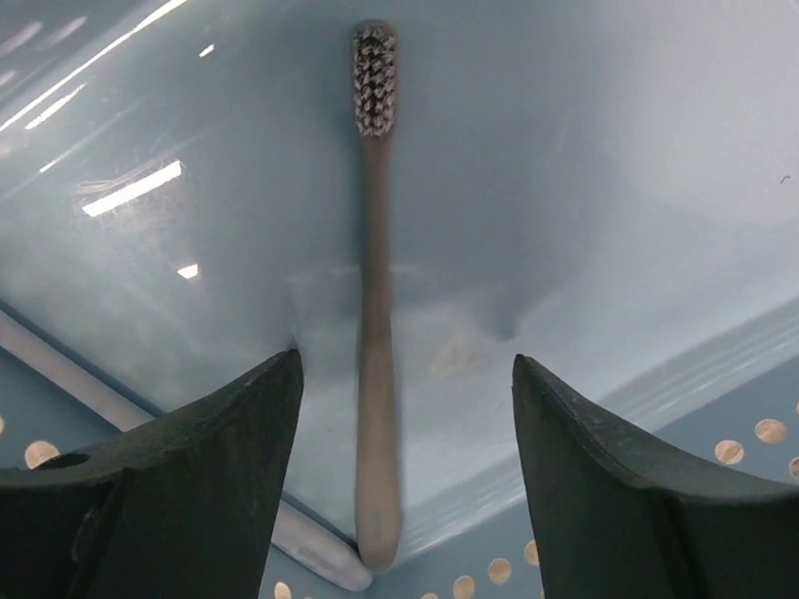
Operator: How far forward, along the gripper's axis, is the grey toothbrush near 375,312 from the tips of the jaws? A rough figure will do.
Robot: 7 millimetres
Operator: For alignment with the grey toothbrush near 375,312, what lateral step should the arm take? A rough figure will do.
Robot: left by 8 millimetres
Operator: I need the distance between the fingertips and the whitish toothbrush near 25,350. A rough figure will do.
Robot: 92 millimetres
